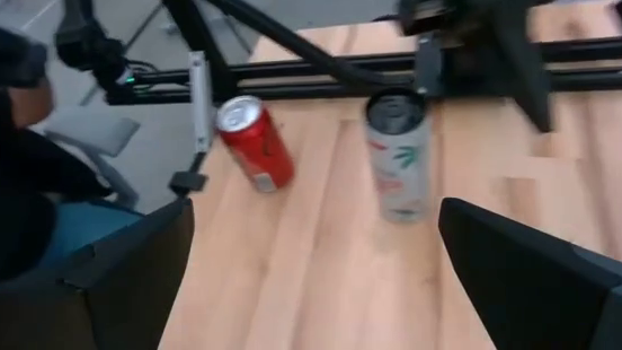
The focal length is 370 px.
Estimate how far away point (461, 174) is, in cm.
42.6
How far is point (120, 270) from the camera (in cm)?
6.7
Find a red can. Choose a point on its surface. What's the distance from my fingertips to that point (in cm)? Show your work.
Where the fingertips would meet: at (322, 212), depth ≈ 10.9 cm
Red can: at (246, 125), depth ≈ 40.4 cm
Ahead = object depth - fingertip depth = 40.4 - 10.9 = 29.5 cm
Right of the fingertips ≈ -5.5 cm
Down from the fingertips ≈ -4.5 cm
Distance = √(ahead² + right² + down²) = √(29.5² + (-5.5)² + (-4.5)²) = 30.3 cm
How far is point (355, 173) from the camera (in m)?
0.47
